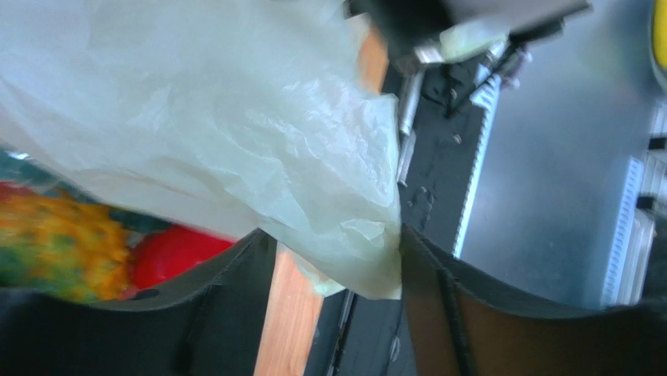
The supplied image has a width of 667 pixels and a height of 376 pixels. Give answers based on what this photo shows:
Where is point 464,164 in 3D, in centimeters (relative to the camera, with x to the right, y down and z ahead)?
(15.5, -3.2, 41.7)

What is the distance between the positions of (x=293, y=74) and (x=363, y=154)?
0.04m

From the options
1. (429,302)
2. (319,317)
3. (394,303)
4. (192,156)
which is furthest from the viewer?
(394,303)

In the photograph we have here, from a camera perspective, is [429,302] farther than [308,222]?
No

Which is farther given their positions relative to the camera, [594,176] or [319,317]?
[594,176]

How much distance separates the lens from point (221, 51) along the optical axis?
123 mm

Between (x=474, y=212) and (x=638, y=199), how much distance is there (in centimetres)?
39.3

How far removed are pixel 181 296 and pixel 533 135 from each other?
20.15 inches

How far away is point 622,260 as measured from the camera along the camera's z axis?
583 mm

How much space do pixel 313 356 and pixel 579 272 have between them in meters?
0.45

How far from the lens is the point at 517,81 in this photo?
449mm

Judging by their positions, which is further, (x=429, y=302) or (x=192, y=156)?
(x=192, y=156)

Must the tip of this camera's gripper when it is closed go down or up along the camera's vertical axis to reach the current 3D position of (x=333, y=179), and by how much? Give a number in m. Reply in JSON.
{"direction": "up", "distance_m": 0.023}

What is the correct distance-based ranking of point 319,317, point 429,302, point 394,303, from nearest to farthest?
point 429,302 → point 319,317 → point 394,303

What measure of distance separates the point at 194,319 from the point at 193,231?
0.19 m

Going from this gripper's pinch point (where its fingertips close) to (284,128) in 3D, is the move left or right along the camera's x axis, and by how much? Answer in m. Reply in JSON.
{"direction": "left", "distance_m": 0.019}

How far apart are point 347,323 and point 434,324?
29.9 cm

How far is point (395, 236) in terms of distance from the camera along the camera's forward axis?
0.460 feet

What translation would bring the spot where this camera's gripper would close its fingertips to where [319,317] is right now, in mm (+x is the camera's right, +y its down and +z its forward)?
(-20, 115, 207)

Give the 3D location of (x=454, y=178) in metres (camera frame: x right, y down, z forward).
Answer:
(0.141, -0.015, 0.412)

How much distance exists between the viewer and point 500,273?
456 mm

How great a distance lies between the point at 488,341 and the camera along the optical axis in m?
0.06

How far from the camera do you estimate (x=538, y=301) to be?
7.0 cm

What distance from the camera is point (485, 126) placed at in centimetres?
43.0

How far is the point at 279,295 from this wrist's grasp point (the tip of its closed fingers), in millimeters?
211

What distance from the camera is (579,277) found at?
0.53m

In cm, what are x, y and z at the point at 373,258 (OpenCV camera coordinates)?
(1.4, 2.8, 13.8)
